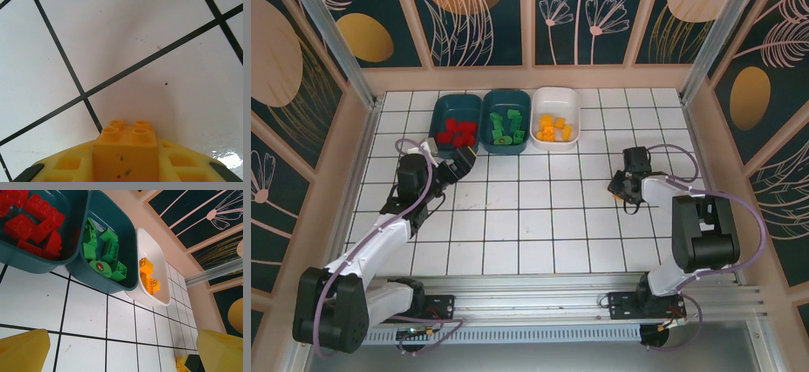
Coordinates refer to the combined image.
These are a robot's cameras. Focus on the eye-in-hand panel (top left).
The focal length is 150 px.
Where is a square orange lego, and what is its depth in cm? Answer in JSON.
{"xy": [125, 151], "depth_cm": 6.7}
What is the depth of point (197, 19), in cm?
9.0
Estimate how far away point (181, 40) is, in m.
0.093
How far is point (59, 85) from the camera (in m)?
0.115
